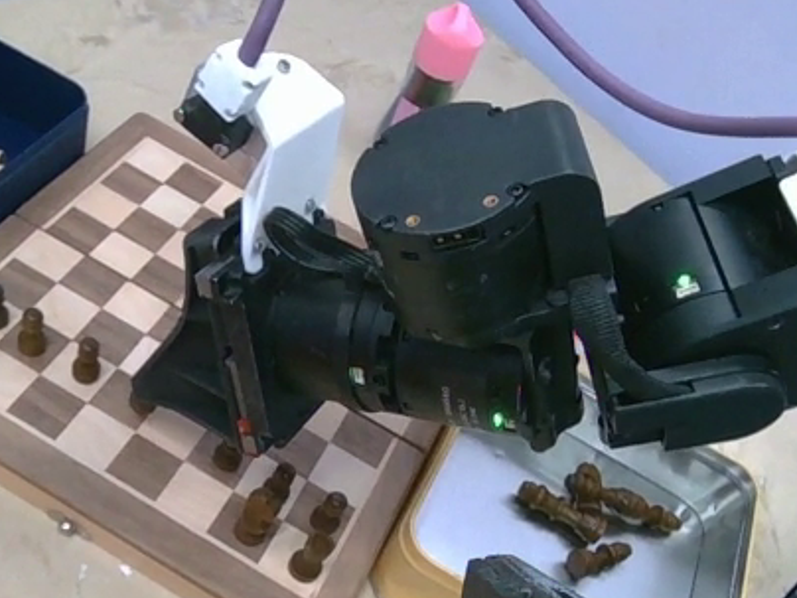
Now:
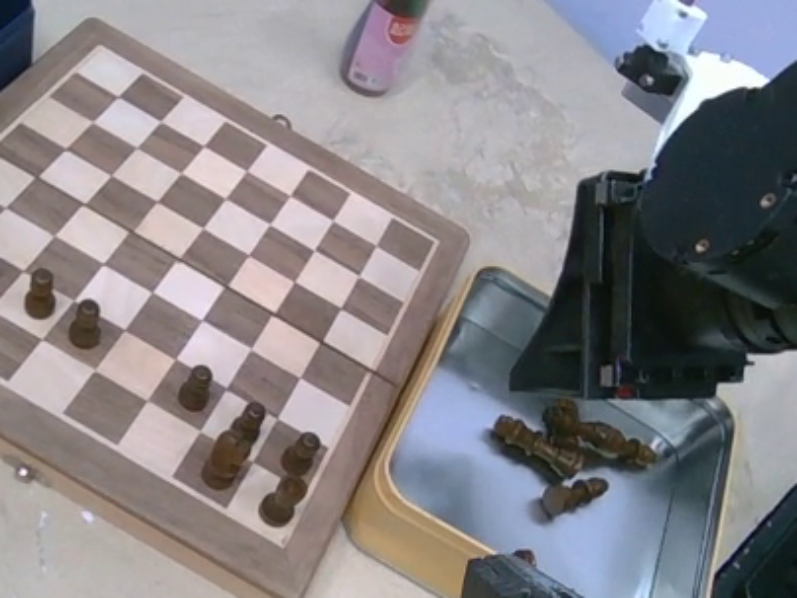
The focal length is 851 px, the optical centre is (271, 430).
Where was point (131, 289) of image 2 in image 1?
hidden
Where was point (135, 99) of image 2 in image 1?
[178, 185]
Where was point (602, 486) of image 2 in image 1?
[625, 551]
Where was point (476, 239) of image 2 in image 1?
hidden
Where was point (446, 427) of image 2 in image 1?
[471, 490]
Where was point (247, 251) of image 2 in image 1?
hidden
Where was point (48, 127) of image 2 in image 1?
[98, 210]
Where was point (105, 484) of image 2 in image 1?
[143, 538]
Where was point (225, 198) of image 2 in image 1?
hidden
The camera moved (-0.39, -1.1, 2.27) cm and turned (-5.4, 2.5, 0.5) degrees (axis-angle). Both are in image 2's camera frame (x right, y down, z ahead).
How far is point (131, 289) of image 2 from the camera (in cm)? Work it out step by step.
In image 1: hidden, so can't triangulate
Depth by eye ~ 45.5 cm
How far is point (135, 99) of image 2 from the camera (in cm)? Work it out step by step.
In image 1: (178, 185)
Lens distortion: small
Without the rotation = (178, 185) rotated by (5.4, -2.5, -0.5) degrees = (134, 95)
Disparity in y = 95 - 99 = -4 px, too small to triangulate
Depth by eye ~ 52.4 cm
